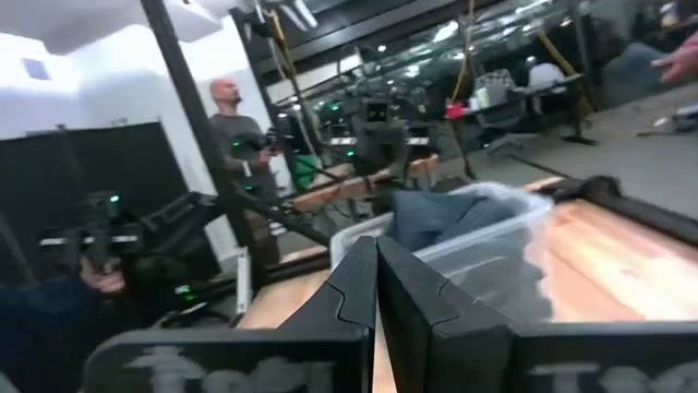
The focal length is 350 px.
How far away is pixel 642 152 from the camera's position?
10.543 ft

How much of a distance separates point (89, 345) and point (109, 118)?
6.297 ft

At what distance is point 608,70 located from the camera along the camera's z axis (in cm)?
391.8

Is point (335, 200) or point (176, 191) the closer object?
point (335, 200)

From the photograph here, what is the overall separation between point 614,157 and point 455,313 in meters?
4.15

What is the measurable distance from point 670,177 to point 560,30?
7.478 ft

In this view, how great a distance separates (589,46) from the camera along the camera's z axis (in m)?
3.92

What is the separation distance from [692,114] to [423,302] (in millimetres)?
4605

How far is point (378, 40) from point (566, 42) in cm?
214.7

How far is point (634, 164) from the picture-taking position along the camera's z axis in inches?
119.29

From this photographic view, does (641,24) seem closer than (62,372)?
No

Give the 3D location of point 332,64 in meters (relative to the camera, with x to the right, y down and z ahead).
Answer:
(-0.193, -1.599, 4.327)

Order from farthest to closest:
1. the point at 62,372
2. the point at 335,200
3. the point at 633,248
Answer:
the point at 62,372 → the point at 335,200 → the point at 633,248

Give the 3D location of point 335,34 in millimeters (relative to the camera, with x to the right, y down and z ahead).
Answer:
(-151, -1950, 4267)

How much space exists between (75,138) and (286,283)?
2579 millimetres

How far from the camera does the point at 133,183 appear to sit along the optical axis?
2.87 meters

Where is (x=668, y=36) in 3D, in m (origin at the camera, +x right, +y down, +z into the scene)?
(3.139, -1.559, 3.441)

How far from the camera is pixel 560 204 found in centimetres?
73.2

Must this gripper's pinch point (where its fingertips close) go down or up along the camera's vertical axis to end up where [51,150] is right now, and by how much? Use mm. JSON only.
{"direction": "up", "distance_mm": 328}

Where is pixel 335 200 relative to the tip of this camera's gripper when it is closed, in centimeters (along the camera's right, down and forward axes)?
(-7.4, 0.4, 167.8)

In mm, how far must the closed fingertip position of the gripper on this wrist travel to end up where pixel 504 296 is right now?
351

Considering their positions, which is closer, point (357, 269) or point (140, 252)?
point (357, 269)

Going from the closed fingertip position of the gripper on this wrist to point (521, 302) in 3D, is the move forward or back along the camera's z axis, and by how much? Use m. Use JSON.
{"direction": "forward", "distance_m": 0.297}

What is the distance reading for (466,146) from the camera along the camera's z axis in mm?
4559

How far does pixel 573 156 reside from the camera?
3783 mm

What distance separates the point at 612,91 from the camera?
3.98m

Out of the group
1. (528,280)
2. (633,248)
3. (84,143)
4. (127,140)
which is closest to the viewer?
(528,280)
